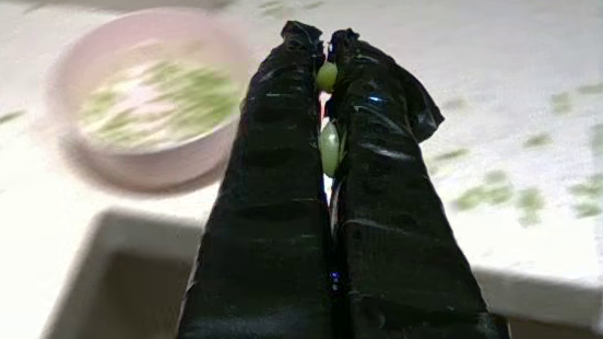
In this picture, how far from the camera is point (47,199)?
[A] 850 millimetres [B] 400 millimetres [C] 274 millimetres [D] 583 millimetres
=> [B] 400 millimetres
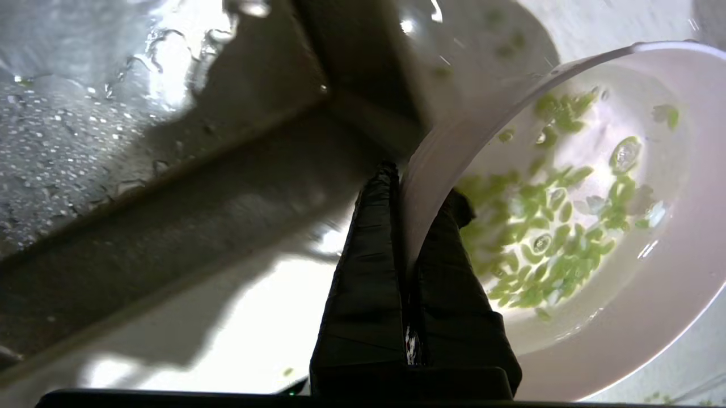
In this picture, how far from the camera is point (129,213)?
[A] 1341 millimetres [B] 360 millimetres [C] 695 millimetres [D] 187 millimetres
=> [B] 360 millimetres
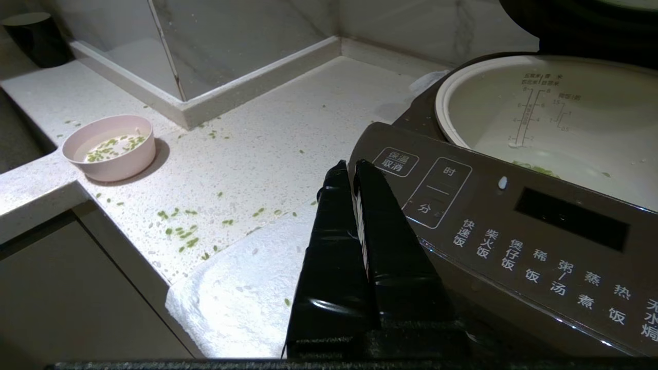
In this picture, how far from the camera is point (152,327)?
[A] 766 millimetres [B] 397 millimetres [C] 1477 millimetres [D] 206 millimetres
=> [A] 766 millimetres
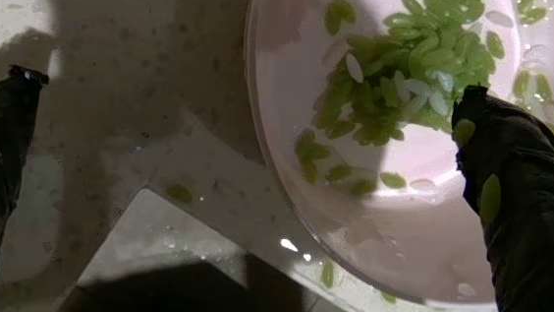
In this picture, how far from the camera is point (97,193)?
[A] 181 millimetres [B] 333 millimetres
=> [A] 181 millimetres
